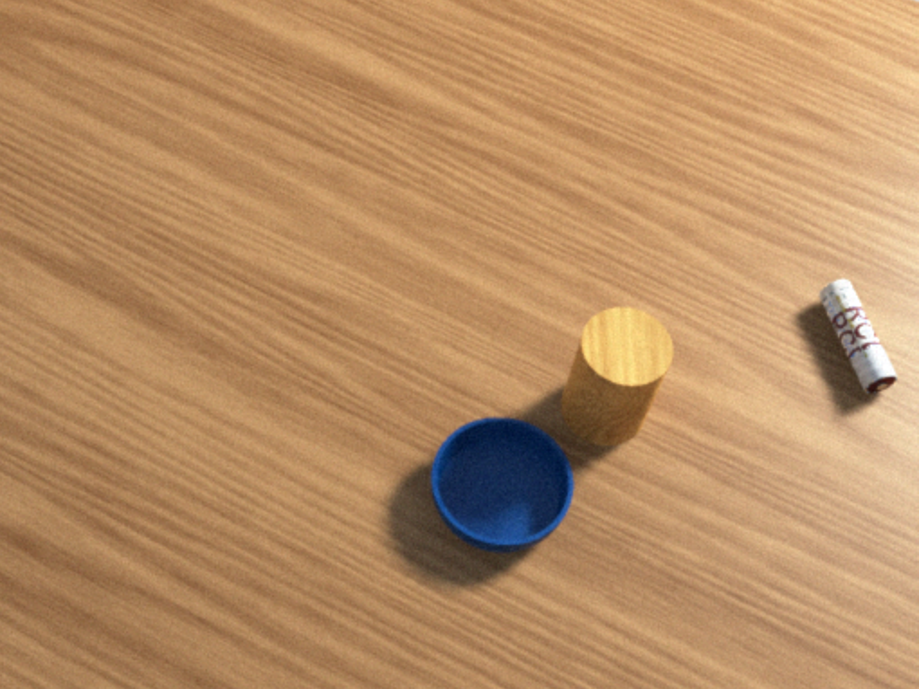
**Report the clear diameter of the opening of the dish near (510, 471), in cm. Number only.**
7

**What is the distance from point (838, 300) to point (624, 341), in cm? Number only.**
16

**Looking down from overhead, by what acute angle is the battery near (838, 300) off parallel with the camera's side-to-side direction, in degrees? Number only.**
74

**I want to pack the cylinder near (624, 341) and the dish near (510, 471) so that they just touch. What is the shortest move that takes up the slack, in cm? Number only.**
2

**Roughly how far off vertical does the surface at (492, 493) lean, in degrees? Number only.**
90

